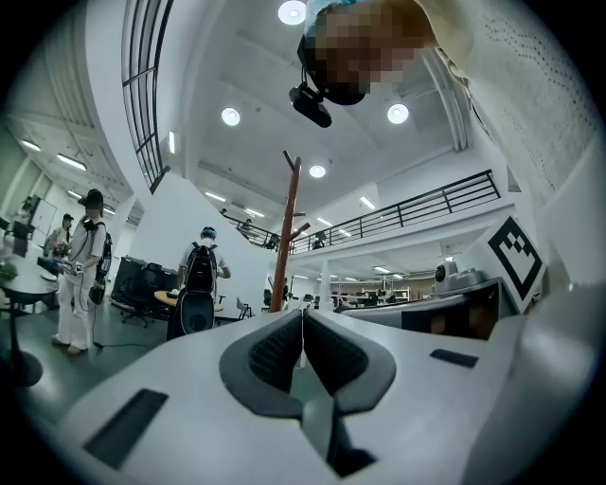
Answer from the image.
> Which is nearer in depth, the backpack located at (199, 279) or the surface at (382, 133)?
The backpack located at (199, 279).
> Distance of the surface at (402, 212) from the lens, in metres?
4.22 m.
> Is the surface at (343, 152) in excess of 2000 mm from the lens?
Yes.
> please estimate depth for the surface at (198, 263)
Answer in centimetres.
125 cm.
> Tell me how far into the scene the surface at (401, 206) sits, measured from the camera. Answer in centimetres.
432 cm.
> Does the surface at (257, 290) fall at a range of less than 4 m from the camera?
No.
